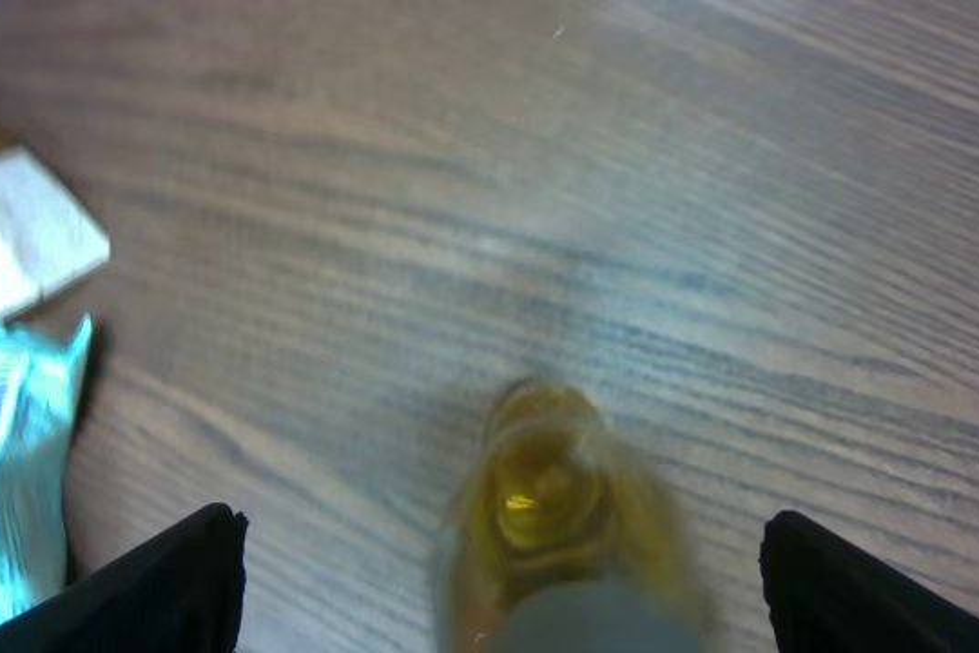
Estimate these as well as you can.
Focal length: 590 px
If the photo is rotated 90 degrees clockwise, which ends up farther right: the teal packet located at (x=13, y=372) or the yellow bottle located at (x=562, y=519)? The teal packet
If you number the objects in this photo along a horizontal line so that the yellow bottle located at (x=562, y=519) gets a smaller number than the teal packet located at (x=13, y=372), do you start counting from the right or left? Right
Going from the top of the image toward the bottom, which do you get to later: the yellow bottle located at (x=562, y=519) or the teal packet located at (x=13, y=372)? The yellow bottle
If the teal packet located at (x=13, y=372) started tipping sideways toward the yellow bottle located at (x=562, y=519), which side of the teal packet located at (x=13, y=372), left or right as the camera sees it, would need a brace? Right
